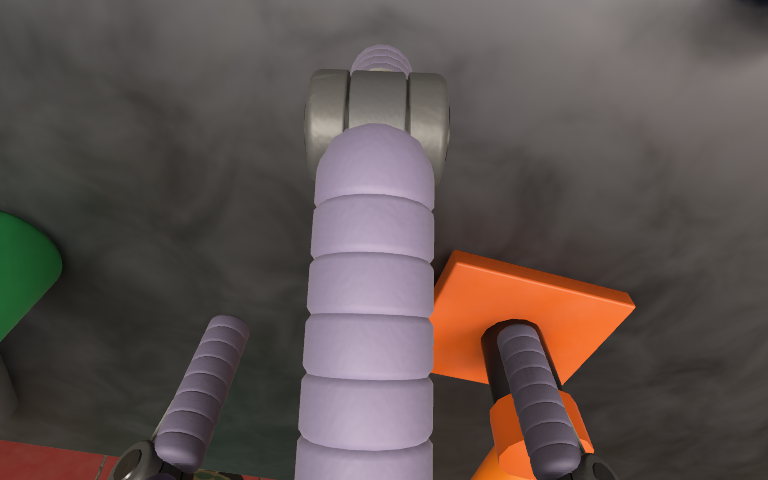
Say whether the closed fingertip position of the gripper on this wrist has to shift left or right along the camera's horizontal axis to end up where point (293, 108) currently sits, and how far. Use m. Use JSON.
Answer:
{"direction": "left", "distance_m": 0.044}

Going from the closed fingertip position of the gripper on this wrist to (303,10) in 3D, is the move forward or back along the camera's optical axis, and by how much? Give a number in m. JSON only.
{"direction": "forward", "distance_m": 0.060}

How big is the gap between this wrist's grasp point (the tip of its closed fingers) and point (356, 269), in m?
0.092

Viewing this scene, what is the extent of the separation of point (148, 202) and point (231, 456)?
1.021 ft

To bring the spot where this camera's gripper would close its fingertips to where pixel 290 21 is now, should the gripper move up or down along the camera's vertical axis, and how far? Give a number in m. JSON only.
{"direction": "up", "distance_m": 0.108}

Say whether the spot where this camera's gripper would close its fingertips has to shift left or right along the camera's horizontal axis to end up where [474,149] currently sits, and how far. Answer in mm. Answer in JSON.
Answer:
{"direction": "right", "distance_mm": 52}

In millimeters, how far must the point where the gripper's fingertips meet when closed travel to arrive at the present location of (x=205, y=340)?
60

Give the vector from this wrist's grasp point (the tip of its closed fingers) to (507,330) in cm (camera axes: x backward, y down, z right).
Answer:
(-1.2, 2.3, 4.5)

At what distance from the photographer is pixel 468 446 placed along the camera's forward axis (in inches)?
16.72

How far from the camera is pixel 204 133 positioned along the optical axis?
0.228 meters

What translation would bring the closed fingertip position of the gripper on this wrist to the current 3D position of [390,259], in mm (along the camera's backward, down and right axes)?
(91, -6, 3)

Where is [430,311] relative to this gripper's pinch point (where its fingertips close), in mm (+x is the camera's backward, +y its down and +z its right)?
(88, -1, 7)

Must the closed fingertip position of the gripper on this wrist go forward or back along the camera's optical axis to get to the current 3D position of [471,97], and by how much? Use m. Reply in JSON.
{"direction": "forward", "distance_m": 0.083}

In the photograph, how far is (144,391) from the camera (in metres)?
0.373

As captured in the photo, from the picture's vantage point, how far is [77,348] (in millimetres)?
339

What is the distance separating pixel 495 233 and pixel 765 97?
0.149 m

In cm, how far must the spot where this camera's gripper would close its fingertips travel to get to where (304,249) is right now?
15.1

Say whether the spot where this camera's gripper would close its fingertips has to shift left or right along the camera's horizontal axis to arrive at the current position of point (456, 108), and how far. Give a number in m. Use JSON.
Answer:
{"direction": "right", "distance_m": 0.040}

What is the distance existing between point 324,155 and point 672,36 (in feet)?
0.730

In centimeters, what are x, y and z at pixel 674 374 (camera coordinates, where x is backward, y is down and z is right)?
(-35.1, 11.1, 24.0)
